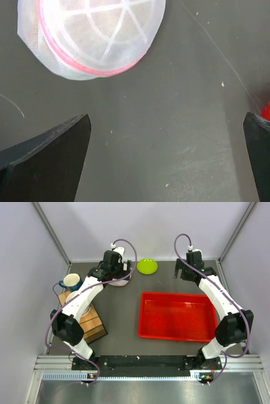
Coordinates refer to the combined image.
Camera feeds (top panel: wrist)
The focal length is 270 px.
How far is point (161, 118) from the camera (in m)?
0.38
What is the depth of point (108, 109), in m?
0.38
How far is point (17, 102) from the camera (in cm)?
37.8
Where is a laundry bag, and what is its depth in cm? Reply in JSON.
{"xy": [94, 4], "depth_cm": 27.8}
